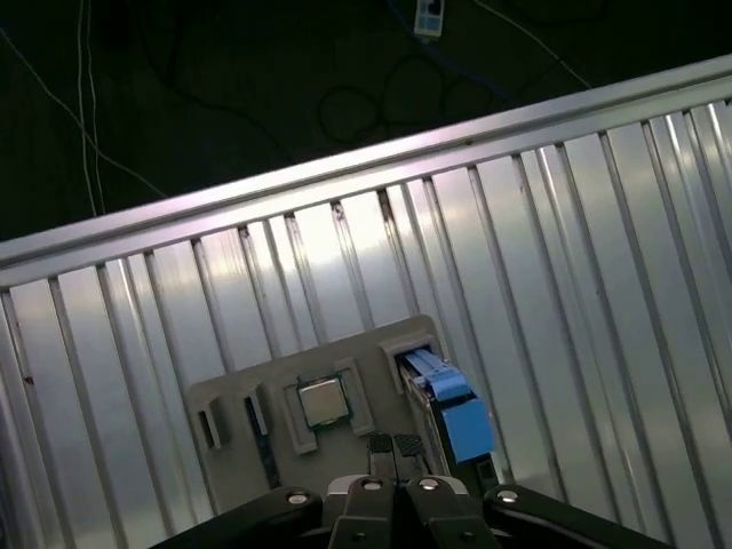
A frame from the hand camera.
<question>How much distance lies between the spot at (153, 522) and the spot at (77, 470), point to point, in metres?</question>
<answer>0.075m</answer>
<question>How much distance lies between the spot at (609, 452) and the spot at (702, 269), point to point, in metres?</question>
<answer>0.179m</answer>
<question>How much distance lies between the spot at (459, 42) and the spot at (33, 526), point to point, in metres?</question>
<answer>1.331m</answer>
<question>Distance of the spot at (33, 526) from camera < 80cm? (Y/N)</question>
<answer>Y</answer>
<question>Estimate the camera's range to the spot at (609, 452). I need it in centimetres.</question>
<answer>38.2cm</answer>
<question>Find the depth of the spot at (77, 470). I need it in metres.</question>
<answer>0.365m</answer>
